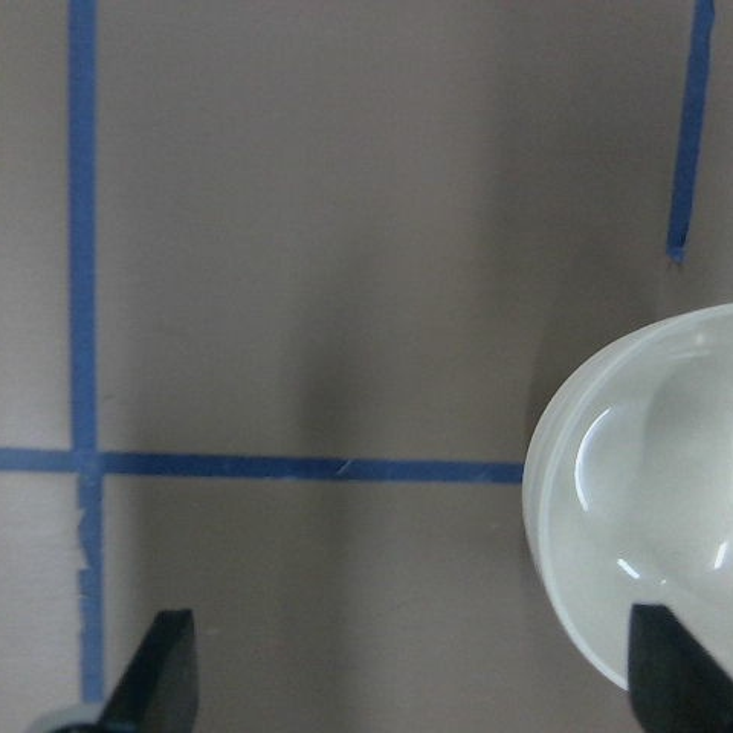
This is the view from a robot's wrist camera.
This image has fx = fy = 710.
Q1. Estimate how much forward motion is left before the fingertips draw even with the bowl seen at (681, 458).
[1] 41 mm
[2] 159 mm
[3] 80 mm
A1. 2

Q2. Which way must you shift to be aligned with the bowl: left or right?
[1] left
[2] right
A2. 2

